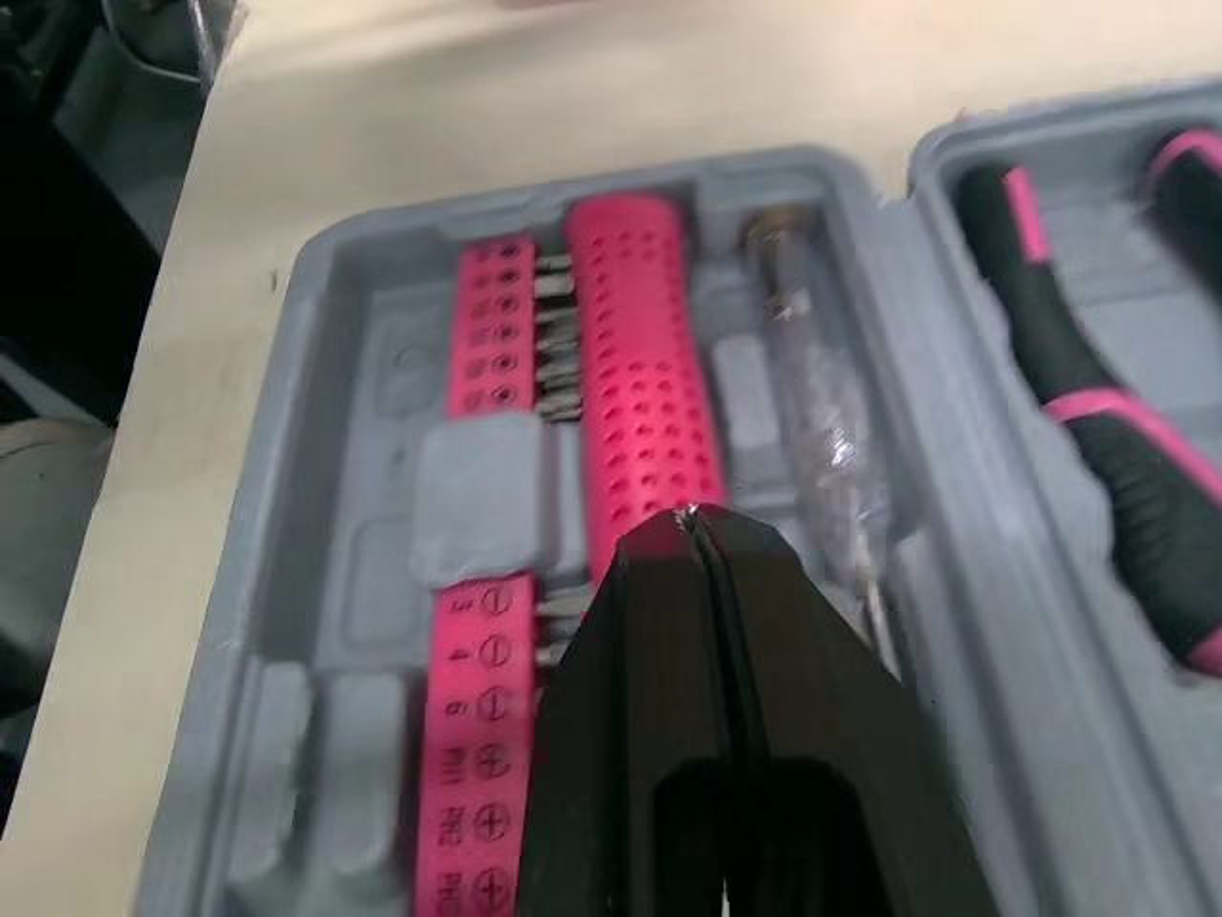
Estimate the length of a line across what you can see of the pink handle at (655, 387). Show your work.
Physical size ~ 2.2 cm
Edge pixels: (583, 392), (705, 384)
Size in pixels = sqrt((705 - 583)**2 + (392 - 384)**2) = 122 px
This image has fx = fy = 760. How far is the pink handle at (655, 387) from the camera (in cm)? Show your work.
Depth = focal length * physical size / size in pixels = 760 * 2.2 / 122 = 13.7 cm
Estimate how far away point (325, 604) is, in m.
0.133
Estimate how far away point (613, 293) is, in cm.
14.4
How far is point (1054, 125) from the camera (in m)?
0.150
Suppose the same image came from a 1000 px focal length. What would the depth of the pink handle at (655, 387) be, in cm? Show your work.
Depth = focal length * physical size / size in pixels = 1000 * 2.2 / 122 = 18.0 cm
